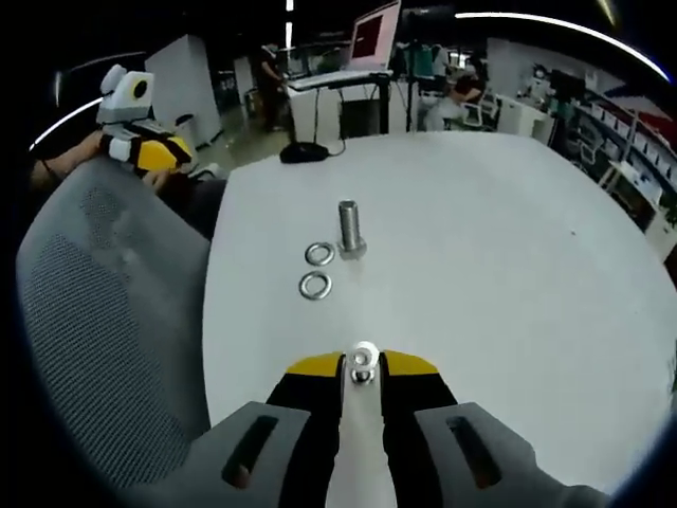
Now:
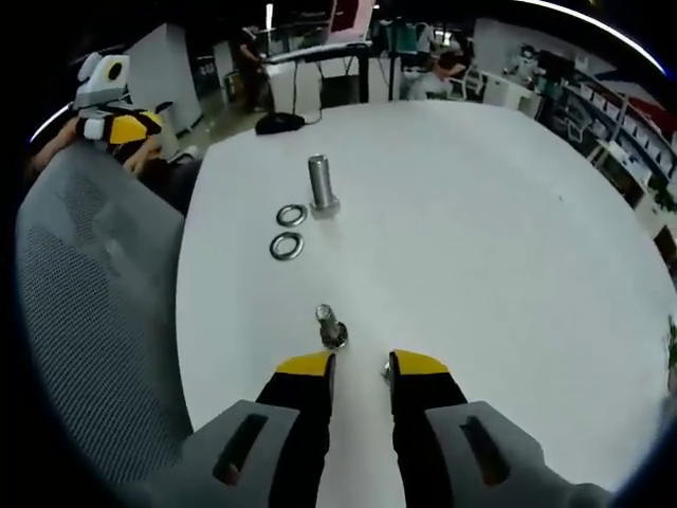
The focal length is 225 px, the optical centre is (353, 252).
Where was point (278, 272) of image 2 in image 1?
[307, 310]
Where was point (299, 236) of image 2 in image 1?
[328, 276]
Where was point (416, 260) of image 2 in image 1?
[436, 304]
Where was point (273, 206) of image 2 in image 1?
[301, 244]
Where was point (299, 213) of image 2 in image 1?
[327, 252]
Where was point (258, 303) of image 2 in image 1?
[288, 338]
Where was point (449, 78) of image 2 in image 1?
[465, 103]
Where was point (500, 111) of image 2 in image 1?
[516, 140]
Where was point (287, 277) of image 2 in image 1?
[315, 315]
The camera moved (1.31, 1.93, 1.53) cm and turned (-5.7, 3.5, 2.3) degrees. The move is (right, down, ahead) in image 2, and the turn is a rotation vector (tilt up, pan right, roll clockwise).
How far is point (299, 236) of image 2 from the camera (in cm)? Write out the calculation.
Same point in image 1: (328, 276)
Lens distortion: small
Without the rotation = (328, 276) rotated by (5.7, -3.5, -2.3) degrees = (315, 255)
Disparity in y = 255 - 236 = 19 px
Pixels from centre = 255 - 252 = 3 px
Depth = (focal length · move down - pixels from centre · move ahead) / disparity = (225 · 1.93 - 3 · 1.53) / 19 = (434.25 - 4.59) / 19 = 429.66 / 19 = 22.6 cm
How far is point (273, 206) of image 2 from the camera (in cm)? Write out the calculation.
Same point in image 1: (301, 244)
Lens distortion: small
Without the rotation = (301, 244) rotated by (5.7, -3.5, -2.3) degrees = (285, 224)
Disparity in y = 224 - 206 = 18 px
Pixels from centre = 224 - 252 = -28 px
Depth = (focal length · move down - pixels from centre · move ahead) / disparity = (225 · 1.93 - (-28) · 1.53) / 18 = (434.25 - (-42.84)) / 18 = 477.09 / 18 = 26.5 cm
